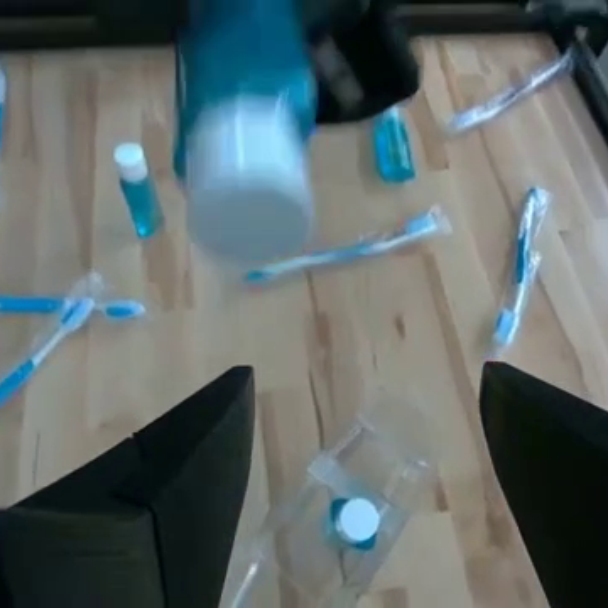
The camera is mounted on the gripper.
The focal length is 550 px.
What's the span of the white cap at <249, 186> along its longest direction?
around 3 centimeters
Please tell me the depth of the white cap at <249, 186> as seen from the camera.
around 9 centimeters
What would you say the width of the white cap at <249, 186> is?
around 2 centimeters
